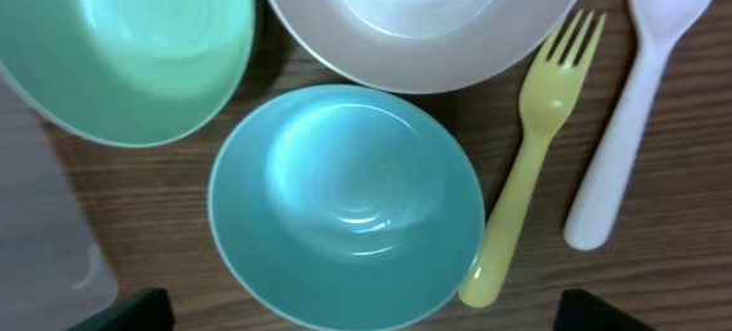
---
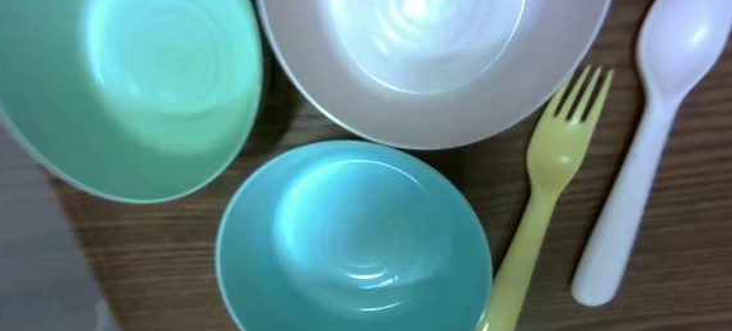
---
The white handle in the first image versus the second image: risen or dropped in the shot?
Risen
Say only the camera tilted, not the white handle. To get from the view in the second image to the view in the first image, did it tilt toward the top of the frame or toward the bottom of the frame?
Toward the bottom of the frame
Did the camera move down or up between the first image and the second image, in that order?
Up
